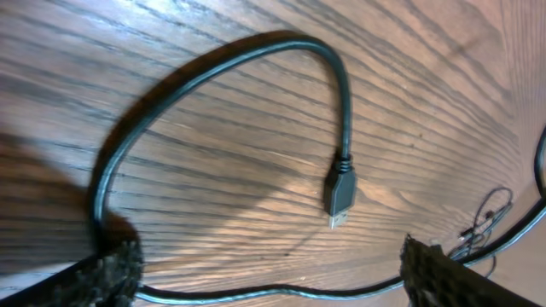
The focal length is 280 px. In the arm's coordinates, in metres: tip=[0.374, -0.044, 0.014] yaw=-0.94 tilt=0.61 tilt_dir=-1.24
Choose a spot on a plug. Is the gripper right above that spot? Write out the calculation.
Plug: pixel (339, 182)
Where the gripper would land: (234, 203)
Offset right in the picture ~ 0.056 m
Offset up in the picture ~ -0.011 m (measured in the arm's xy plane; from this camera angle, the point appears above the landing spot)
Picture right, in the arm's axes = (cos(yaw), sin(yaw)) = (cos(-0.94), sin(-0.94)) = (0.590, -0.808)
Picture up, in the arm's axes = (-sin(yaw), cos(yaw)) = (0.808, 0.590)
Move = offset right * picture right + offset up * picture up = 0.056 * (0.590, -0.808) + (-0.011) * (0.808, 0.590) = (0.024, -0.052) m
Target = tip + move = (0.374, -0.044) + (0.024, -0.052) = (0.398, -0.096) m
Length of the move = sqrt(0.024**2 + (-0.052)**2) = 0.057 m
Lined up (within 0.02 m)? 0.057 >= 0.02, so no
